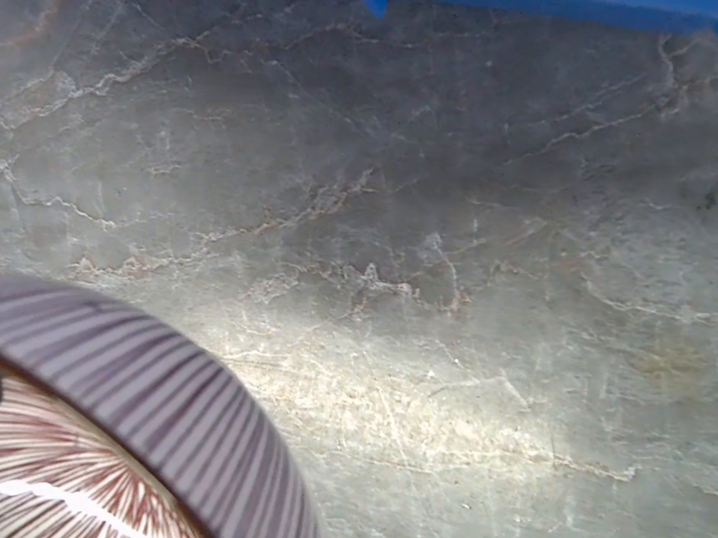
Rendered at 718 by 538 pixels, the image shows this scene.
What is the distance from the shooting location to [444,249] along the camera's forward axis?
0.203 metres

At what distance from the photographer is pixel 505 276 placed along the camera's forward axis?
0.200 meters

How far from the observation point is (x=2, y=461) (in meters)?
0.124

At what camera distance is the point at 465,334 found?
0.206 m

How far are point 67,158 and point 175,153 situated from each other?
5.2 cm

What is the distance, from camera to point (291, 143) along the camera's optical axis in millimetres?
209

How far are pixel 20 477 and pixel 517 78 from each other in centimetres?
17.8

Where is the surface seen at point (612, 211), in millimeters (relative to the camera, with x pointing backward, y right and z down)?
(-189, 81, -17)

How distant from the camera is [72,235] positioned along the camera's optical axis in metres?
0.237

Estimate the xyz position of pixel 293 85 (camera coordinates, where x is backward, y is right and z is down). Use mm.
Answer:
(-206, -24, -62)

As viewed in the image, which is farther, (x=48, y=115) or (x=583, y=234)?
(x=48, y=115)

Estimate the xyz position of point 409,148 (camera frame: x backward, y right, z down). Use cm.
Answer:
(-20.0, 1.7, -3.9)

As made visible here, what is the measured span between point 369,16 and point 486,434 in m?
0.145

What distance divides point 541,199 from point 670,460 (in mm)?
94

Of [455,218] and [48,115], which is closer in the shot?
[455,218]

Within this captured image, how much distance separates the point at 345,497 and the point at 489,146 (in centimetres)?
13.9

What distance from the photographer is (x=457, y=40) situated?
191 mm

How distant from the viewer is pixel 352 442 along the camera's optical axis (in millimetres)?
223

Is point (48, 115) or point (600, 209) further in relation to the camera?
point (48, 115)

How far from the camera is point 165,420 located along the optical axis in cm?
7.0

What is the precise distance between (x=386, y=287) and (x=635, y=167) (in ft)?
0.289
